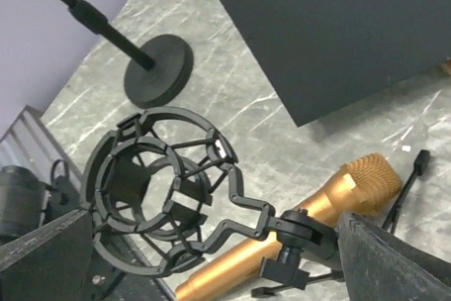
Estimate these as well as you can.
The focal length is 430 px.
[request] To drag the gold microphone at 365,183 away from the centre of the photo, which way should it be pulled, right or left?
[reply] right
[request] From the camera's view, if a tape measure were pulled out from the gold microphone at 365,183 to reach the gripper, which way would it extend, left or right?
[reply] left
